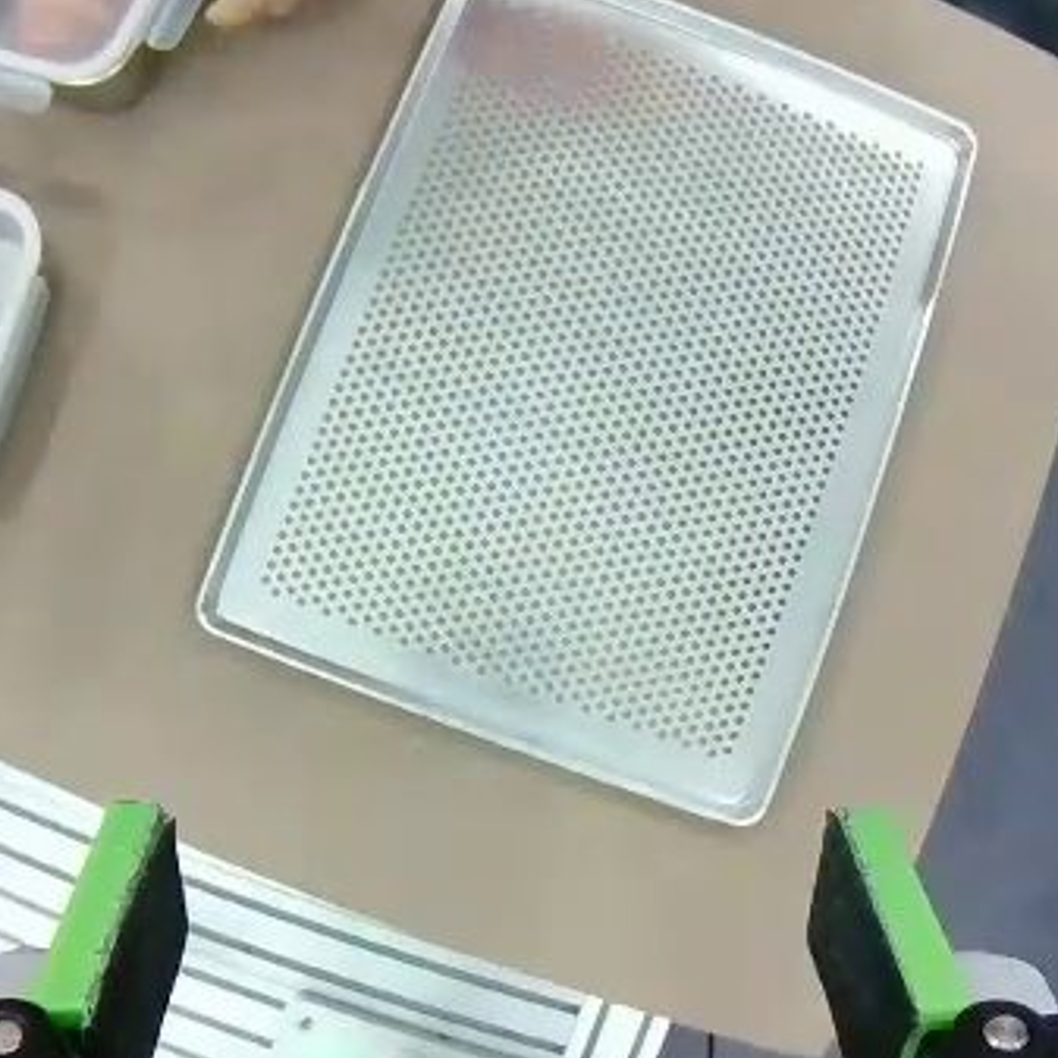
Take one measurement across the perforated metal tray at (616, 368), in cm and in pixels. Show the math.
Real size ~ 30.9 cm
Opposite edges: (325, 277), (879, 481)
Size in pixels = sqrt((879 - 325)**2 + (481 - 277)**2) = 590 px
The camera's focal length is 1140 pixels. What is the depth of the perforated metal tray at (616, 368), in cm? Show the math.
Depth = focal length * real size / size in pixels = 1140 * 30.9 / 590 = 59.7 cm
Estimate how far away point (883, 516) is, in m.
0.579
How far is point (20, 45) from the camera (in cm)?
57.0
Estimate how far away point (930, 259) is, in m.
0.590
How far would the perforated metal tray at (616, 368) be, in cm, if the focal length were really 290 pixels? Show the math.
Depth = focal length * real size / size in pixels = 290 * 30.9 / 590 = 15.2 cm
